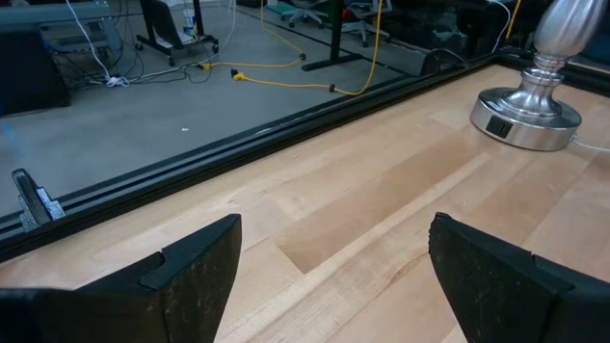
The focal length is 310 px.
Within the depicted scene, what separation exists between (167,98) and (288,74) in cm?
99.8

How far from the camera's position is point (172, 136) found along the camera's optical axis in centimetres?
185.3

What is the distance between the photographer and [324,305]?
22.5 cm

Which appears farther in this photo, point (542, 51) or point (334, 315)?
point (542, 51)

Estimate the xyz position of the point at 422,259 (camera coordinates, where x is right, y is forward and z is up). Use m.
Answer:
(0.099, 0.259, -0.074)

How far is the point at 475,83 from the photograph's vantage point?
0.571 metres

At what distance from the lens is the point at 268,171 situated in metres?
0.341

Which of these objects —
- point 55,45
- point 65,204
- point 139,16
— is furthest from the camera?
point 139,16

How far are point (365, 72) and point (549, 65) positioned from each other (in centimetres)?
253.9

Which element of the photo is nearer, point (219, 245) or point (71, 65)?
point (219, 245)

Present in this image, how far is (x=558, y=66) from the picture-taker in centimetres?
38.6

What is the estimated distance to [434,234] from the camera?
102 millimetres

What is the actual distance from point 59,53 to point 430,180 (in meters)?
2.729

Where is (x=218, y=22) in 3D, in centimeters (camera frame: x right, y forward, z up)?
(-100.9, 364.0, 173.1)

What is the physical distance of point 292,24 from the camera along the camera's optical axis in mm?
3797

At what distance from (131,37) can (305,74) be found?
68.71 inches

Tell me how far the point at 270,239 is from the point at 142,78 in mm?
2618

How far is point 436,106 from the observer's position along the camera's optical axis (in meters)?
0.485

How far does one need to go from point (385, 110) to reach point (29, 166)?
1.874 metres

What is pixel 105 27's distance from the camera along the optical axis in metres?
2.316

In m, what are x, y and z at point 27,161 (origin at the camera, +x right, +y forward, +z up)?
(-1.424, 1.598, 0.052)

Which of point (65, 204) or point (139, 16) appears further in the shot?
point (139, 16)

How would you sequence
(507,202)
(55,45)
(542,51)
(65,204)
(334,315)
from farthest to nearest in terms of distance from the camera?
(55,45) → (542,51) → (507,202) → (65,204) → (334,315)
